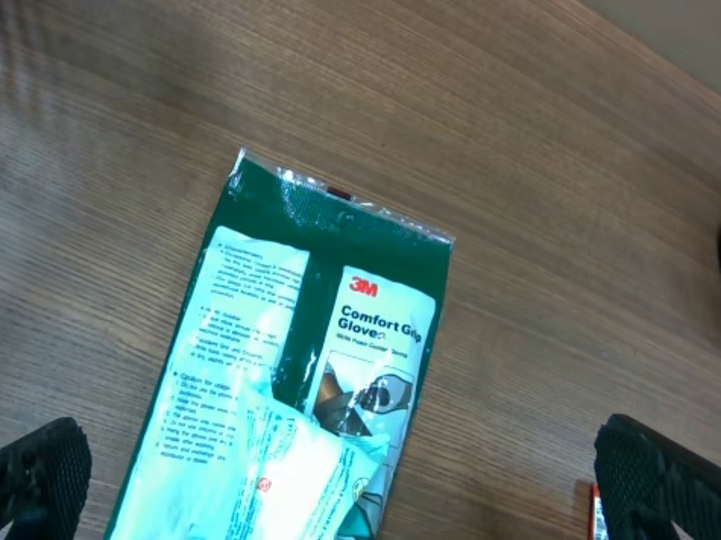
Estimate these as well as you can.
Measured from the camera, the closer of the green glove package seen at (301, 375) and the surface at (688, 313) is the green glove package seen at (301, 375).
Judging by eye, the surface at (475, 41) is 353 millimeters from the camera.
Between the surface at (76, 501) and the surface at (375, 23), the greater distance from the camera belongs to the surface at (375, 23).
Along the viewing axis, the surface at (541, 44) lies beyond the surface at (416, 155) by 58 millimeters.
The straight-line distance between the green glove package seen at (301, 375) and the surface at (688, 313) is 291 millimeters.
From the lens, the surface at (677, 261) is about 367 millimeters away.
